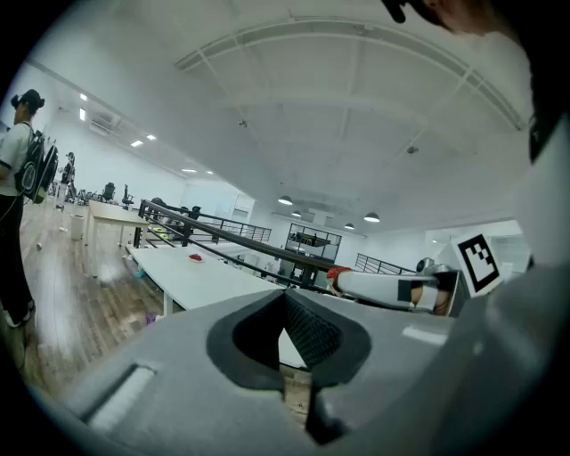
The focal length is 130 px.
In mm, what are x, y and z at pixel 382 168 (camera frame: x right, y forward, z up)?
(2890, 3241, 1630)

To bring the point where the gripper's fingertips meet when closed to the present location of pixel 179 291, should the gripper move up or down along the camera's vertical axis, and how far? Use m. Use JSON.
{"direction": "down", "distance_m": 0.274}

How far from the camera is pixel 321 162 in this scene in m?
4.05

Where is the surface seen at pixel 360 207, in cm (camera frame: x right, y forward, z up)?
(369.1, 592.5, 83.9)

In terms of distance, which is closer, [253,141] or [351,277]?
[351,277]

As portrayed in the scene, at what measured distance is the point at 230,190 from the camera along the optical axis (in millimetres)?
6161

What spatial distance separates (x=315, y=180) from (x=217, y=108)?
13.452 ft

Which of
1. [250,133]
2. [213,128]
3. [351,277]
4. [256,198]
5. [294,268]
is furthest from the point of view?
[294,268]

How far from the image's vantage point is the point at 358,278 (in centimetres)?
12.0

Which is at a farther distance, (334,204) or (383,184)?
(334,204)

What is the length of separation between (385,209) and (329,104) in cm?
508.6

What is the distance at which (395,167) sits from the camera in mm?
2951

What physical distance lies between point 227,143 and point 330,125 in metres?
2.65

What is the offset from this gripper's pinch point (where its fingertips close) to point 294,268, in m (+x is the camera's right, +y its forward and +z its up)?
(0.691, 8.252, -2.779)

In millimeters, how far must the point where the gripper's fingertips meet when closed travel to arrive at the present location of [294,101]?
3343

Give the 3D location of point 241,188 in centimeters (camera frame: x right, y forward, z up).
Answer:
(-148.2, 458.9, 129.0)

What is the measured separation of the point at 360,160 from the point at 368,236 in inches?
220.43

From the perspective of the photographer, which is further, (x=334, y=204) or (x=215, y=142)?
(x=334, y=204)

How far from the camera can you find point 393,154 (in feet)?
8.60

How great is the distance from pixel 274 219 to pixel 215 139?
640.1cm

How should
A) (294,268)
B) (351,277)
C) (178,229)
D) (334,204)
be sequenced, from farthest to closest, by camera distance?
1. (294,268)
2. (334,204)
3. (178,229)
4. (351,277)

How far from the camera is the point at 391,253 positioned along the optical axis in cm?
466.9

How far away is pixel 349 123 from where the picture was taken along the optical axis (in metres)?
2.36

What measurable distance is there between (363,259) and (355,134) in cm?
657.3

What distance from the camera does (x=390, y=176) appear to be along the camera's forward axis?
3364mm

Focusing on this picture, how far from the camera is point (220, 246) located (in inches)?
167.63

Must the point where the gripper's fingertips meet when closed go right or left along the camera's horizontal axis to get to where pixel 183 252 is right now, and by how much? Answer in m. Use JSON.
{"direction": "left", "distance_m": 0.867}
